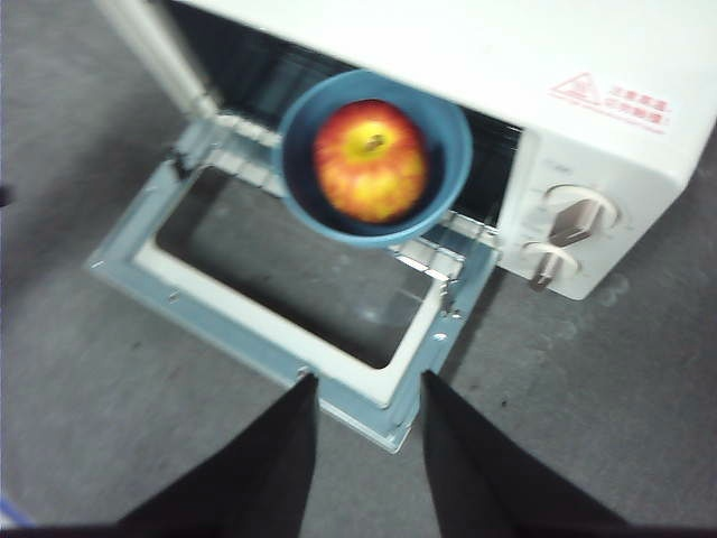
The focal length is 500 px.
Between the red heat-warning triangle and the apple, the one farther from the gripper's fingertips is the apple.
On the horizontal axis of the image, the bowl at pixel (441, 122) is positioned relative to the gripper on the right.
